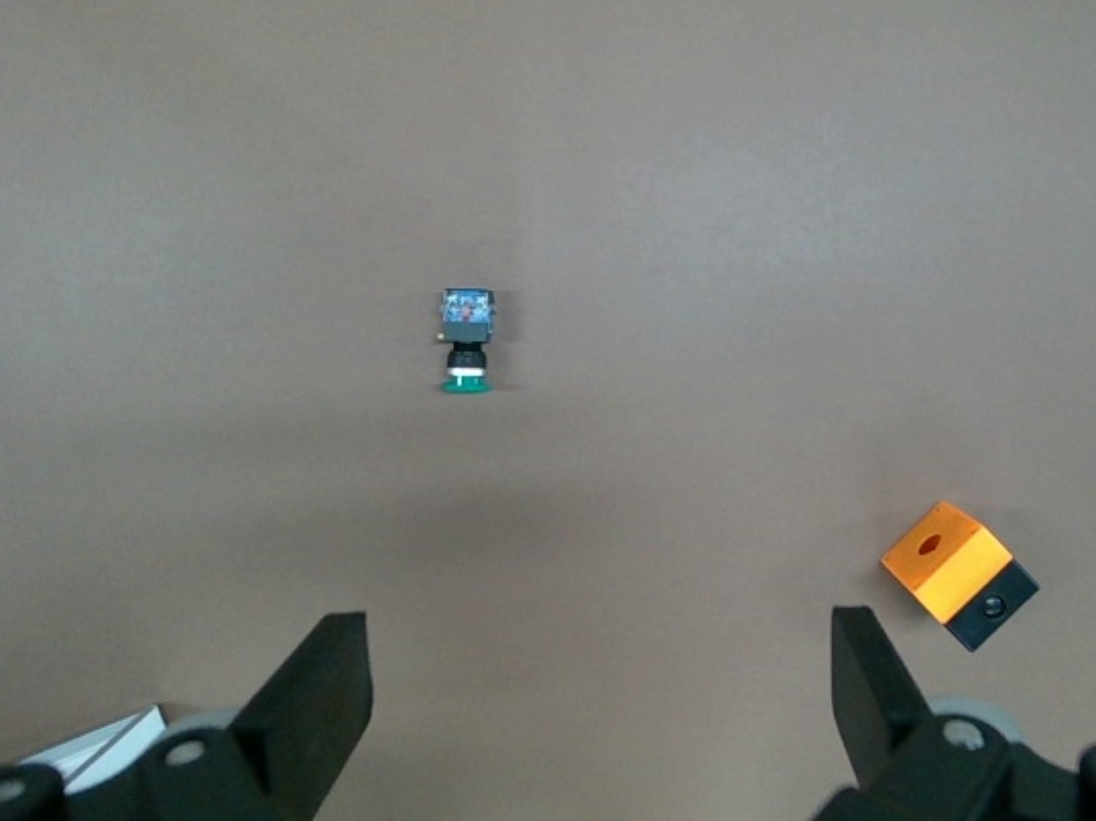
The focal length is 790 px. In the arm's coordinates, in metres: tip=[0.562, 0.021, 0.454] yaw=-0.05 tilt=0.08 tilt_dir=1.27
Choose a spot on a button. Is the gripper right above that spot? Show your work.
Button: at (468, 340)
Going straight down, the gripper lands at: (623, 389)
Gap right in the image ≈ -0.114 m
Gap up in the image ≈ 0.041 m
Image right, in the arm's axes = (cos(yaw), sin(yaw)) = (cos(-0.05), sin(-0.05)) = (0.999, -0.050)
Image up, in the arm's axes = (-sin(yaw), cos(yaw)) = (0.050, 0.999)
Move = gap right × image right + gap up × image up = -0.114 × (0.999, -0.050) + 0.041 × (0.050, 0.999) = (-0.112, 0.047) m
Goal = tip + move = (0.562, 0.021) + (-0.112, 0.047) = (0.450, 0.068) m
Length of the move = √((-0.112)² + 0.047²) = 0.121 m
Lined up (within 0.02 m)? 0.121 ≥ 0.02, so no
